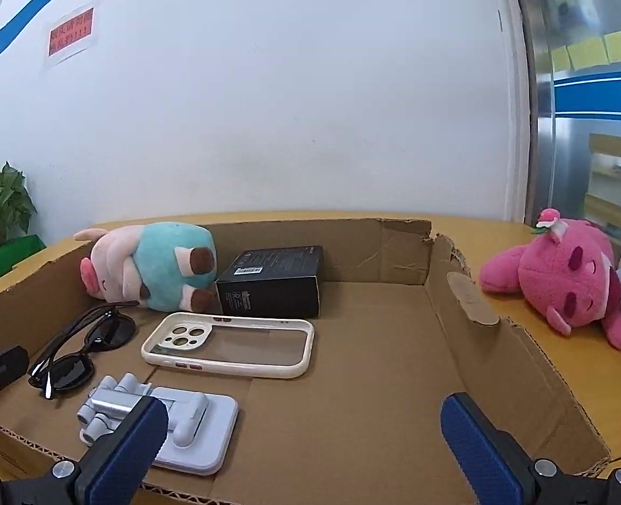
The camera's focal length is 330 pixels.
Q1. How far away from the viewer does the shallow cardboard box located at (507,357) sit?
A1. About 17.0cm from the camera.

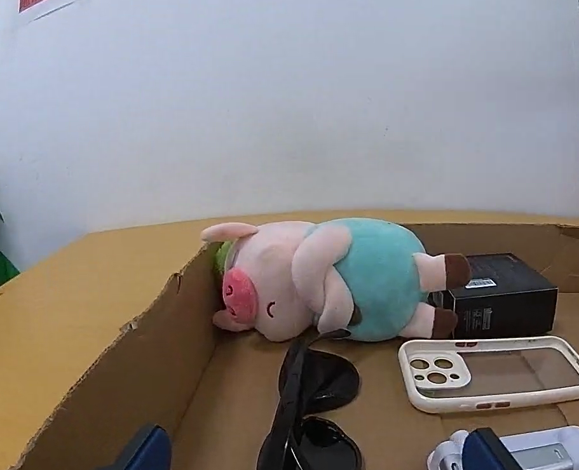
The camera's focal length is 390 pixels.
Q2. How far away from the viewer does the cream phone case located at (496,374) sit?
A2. About 24.5cm from the camera.

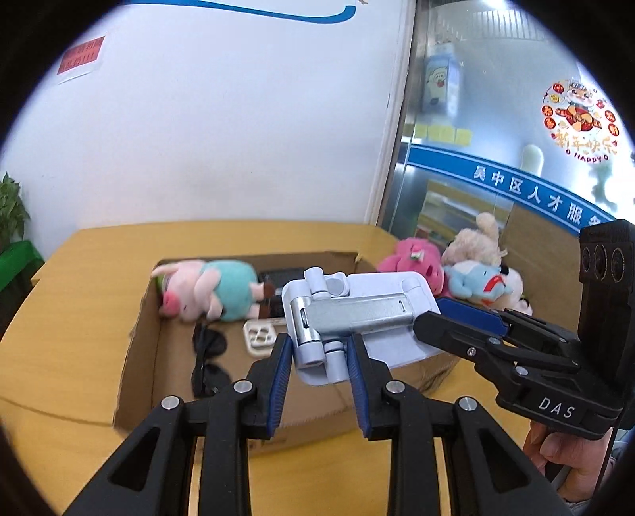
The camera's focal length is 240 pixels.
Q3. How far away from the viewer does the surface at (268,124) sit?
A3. About 76.0cm from the camera.

